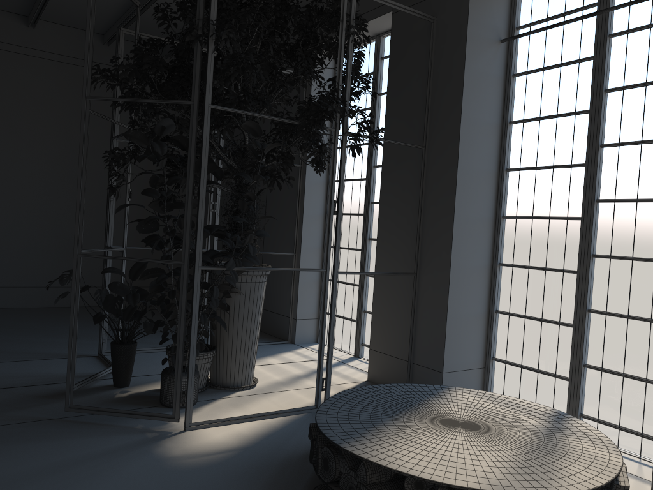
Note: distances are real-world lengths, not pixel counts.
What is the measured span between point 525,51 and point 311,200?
3.16m

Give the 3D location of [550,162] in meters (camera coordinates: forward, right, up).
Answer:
(4.67, 1.85, 0.68)

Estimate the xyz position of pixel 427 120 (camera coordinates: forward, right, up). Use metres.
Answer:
(5.04, 0.90, 1.11)

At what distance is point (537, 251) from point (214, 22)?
311 cm

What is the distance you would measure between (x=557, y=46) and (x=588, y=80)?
1.47ft

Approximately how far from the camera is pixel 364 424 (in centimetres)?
320

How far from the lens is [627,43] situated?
419 cm

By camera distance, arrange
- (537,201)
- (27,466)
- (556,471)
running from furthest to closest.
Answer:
(537,201) > (27,466) > (556,471)

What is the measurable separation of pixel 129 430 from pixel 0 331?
3.87 metres

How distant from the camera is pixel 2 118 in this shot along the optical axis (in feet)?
27.1

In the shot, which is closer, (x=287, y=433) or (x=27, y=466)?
(x=27, y=466)

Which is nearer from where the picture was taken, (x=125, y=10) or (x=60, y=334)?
(x=60, y=334)

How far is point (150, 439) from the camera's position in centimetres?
372

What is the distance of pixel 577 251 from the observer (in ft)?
14.6

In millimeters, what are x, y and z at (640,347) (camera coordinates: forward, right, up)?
(4020, 2233, -728)

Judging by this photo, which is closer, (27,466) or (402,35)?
(27,466)

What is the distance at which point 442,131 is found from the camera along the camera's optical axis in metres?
4.91

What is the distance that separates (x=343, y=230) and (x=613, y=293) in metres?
3.46

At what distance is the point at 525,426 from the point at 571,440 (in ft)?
0.89

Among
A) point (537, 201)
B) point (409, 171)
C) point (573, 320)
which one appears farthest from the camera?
point (409, 171)

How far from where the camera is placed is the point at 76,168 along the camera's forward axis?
8.85 meters

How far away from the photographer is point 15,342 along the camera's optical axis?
621cm

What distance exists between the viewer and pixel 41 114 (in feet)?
28.0
